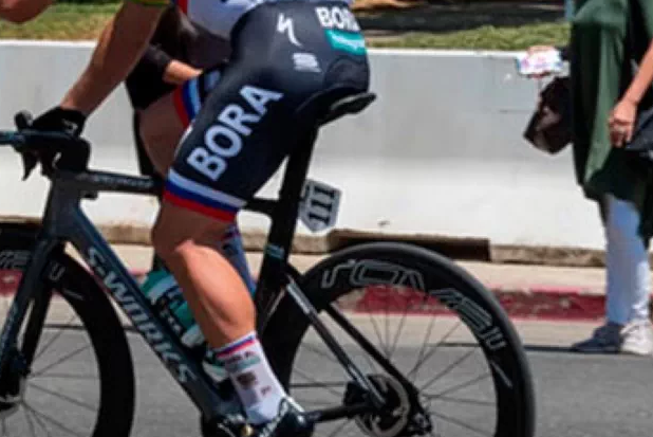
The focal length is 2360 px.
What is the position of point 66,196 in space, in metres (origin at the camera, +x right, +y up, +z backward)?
(-0.63, 0.05, -5.66)

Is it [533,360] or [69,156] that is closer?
[69,156]

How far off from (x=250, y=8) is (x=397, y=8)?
1415cm

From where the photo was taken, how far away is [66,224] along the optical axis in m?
5.65

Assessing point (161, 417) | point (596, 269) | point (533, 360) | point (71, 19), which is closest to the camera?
point (161, 417)

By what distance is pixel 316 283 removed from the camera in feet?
17.8

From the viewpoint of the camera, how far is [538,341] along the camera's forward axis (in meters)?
9.46

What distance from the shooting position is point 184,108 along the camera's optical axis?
703 cm

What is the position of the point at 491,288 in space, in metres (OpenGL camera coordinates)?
(0.70, -0.30, -10.07)

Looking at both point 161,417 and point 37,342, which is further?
point 161,417

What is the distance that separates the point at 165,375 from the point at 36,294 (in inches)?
105

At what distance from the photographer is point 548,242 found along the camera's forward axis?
10821 mm

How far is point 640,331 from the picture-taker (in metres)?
8.96

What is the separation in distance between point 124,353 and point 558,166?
5.55 m

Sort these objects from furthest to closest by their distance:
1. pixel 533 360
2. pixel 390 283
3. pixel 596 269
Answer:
pixel 596 269, pixel 533 360, pixel 390 283

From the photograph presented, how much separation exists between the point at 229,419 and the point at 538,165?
562cm

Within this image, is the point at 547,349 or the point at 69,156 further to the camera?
the point at 547,349

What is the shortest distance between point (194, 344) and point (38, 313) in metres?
0.41

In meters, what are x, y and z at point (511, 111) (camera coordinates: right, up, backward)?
(0.86, 0.49, -10.96)

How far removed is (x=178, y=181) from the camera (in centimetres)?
530

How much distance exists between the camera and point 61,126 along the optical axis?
18.6 feet

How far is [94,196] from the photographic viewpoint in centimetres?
569

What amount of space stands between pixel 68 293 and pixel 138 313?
0.18 m
